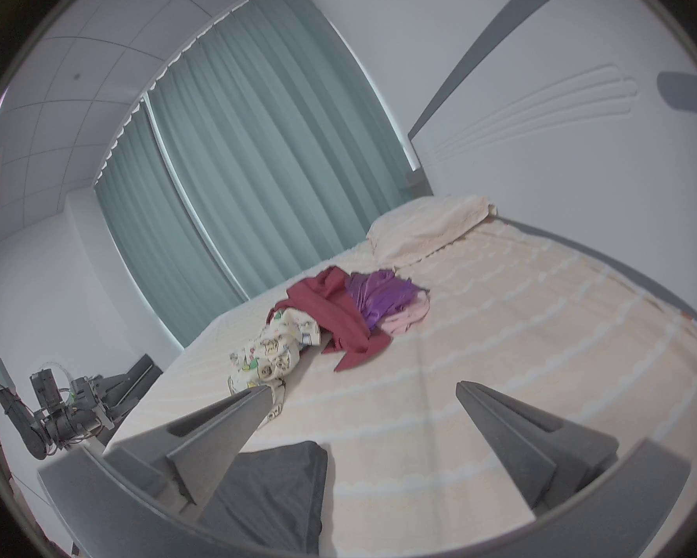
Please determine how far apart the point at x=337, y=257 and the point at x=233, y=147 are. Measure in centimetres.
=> 125.9
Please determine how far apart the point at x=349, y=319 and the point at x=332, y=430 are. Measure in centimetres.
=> 18.7
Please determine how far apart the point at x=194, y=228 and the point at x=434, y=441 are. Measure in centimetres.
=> 220.0
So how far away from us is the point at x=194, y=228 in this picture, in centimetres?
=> 160.8
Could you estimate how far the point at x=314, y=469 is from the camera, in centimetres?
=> 19.0
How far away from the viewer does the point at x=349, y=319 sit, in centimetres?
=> 36.6
